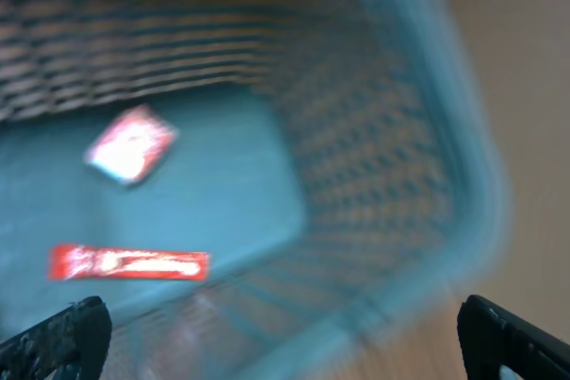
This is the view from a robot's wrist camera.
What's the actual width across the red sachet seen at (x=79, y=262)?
3.0 cm

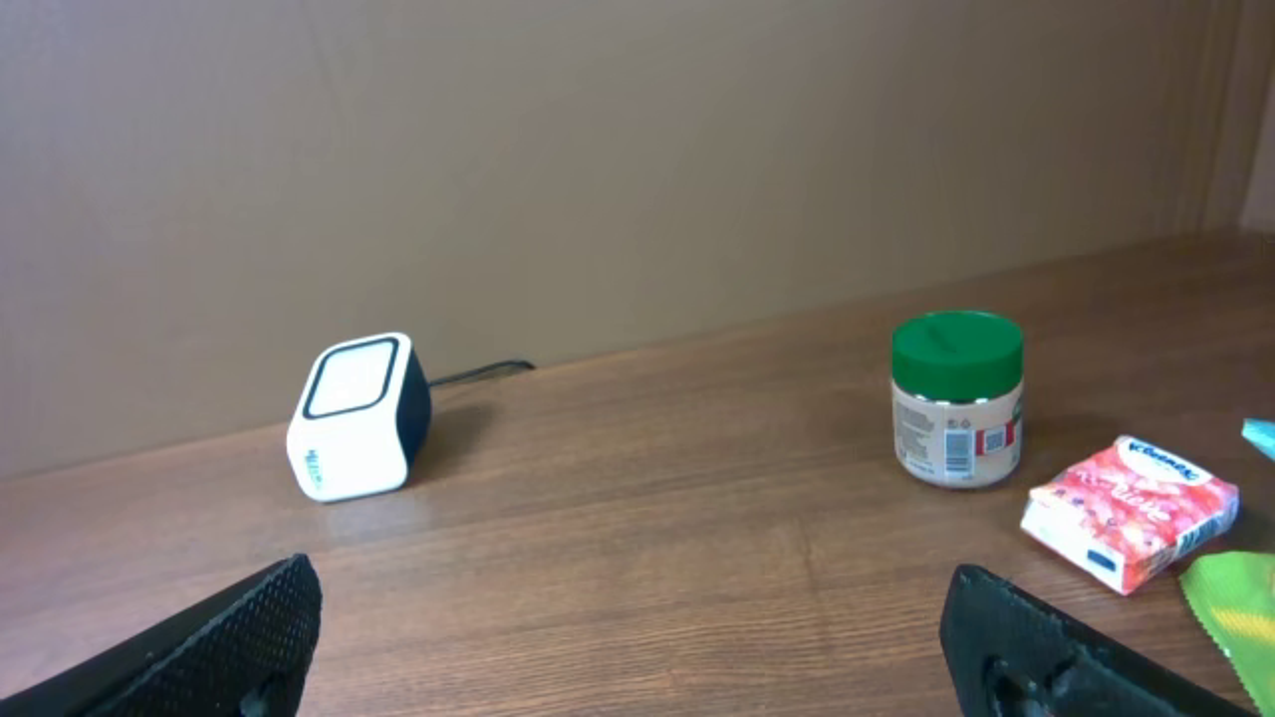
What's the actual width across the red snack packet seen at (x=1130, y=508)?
7.6 cm

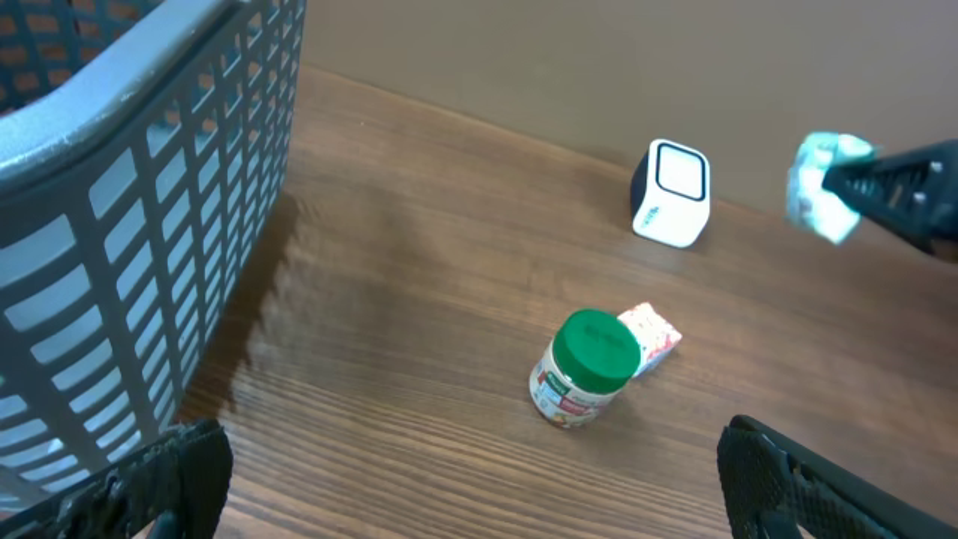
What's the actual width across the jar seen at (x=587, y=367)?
6.3 cm

